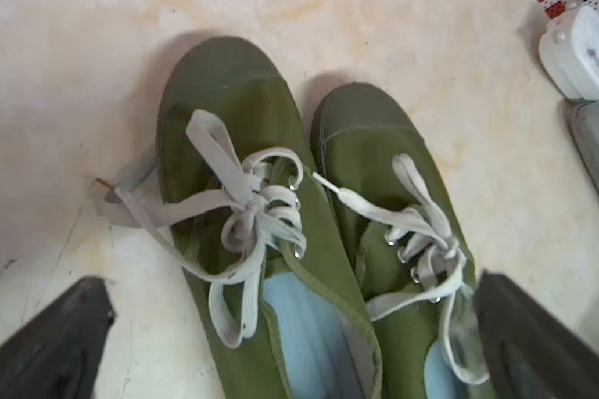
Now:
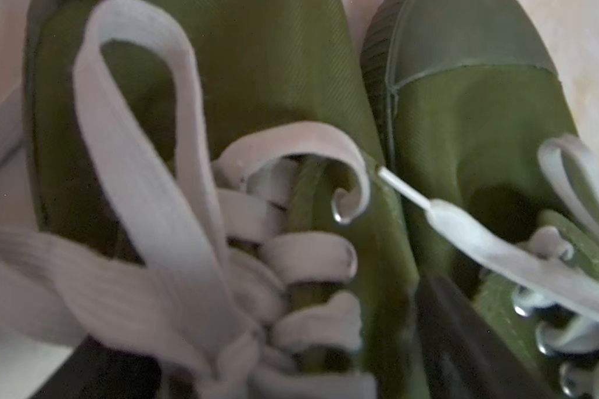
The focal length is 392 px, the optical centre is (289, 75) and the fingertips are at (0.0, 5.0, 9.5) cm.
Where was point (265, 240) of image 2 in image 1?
[261, 190]
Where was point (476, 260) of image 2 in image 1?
[364, 215]
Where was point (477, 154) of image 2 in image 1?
[372, 177]
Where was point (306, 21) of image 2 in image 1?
[274, 109]
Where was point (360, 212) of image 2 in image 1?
[301, 184]
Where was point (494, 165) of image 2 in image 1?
[384, 183]
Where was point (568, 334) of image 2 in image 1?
[408, 247]
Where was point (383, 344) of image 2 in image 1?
[312, 235]
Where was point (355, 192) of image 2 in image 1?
[297, 175]
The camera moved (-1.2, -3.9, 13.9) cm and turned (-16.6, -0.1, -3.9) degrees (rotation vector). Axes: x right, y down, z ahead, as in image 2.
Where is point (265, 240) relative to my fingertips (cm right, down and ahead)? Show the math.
Match in image 1: (261, 190)
Lens distortion: small
Corrected for the turn = (261, 190) rotated by (16.6, 0.1, 3.9) degrees = (259, 71)
Shift in y = 71 - 240 = -169 px
Pixels from centre = 71 - 75 = -4 px
Depth = (focal length · move down - pixels from centre · move ahead) / shift = (392 · (-3.9) - (-4) · 13.9) / (-169) = (-1528.8 - (-55.6)) / (-169) = -1473.2 / (-169) = 8.7 cm
Right of the camera ≈ -0.5 cm
Down from the camera ≈ 3.4 cm
Offset = (right, down, depth) - fingertips = (-0.5, 3.4, 8.7) - (0.0, 5.0, 9.5) = (-0.5, -1.6, -0.8) cm
Between the fingers? no
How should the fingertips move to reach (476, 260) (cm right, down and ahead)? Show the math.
Match in image 1: (364, 215)
Lens distortion: small
Corrected for the turn = (364, 215) rotated by (16.6, 0.1, 3.9) degrees = (355, 100)
Shift in y = 100 - 260 = -160 px
Pixels from centre = 100 - 75 = 25 px
Depth = (focal length · move down - pixels from centre · move ahead) / shift = (392 · (-3.9) - 25 · 13.9) / (-160) = (-1528.8 - 347.5) / (-160) = -1876.3 / (-160) = 11.7 cm
Right of the camera ≈ 5.6 cm
Down from the camera ≈ 5.2 cm
Offset = (right, down, depth) - fingertips = (5.6, 5.2, 11.7) - (0.0, 5.0, 9.5) = (5.6, 0.2, 2.2) cm
Between the fingers? no
